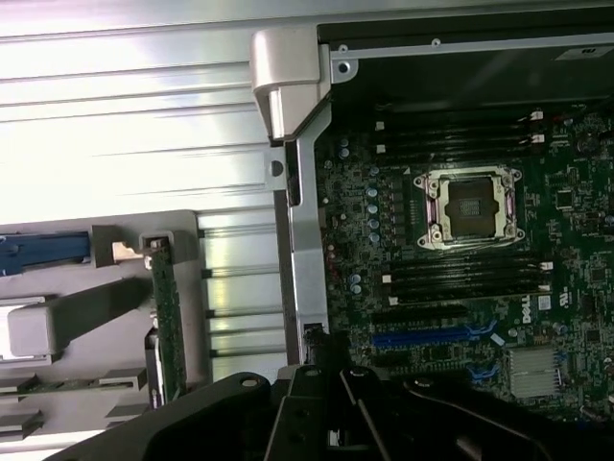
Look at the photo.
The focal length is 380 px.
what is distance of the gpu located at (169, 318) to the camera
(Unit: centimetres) 31.1 centimetres
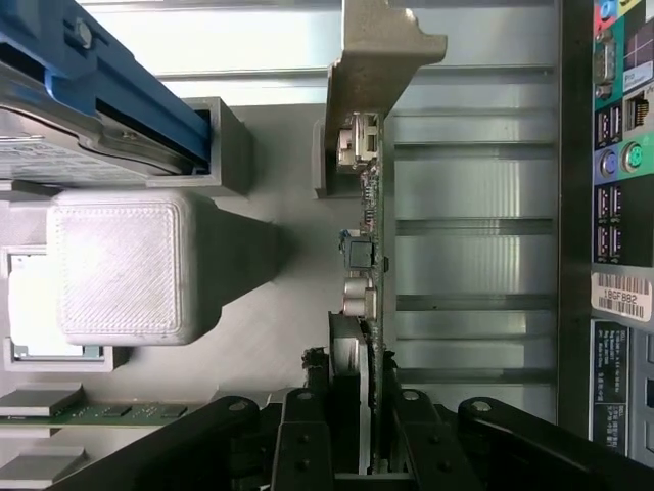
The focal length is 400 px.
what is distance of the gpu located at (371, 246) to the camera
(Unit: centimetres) 13.6 centimetres
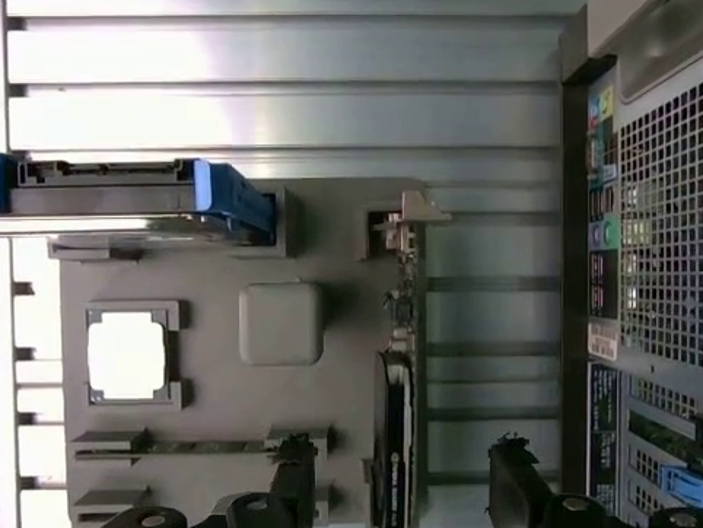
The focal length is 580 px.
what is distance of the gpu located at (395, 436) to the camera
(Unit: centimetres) 26.6 centimetres
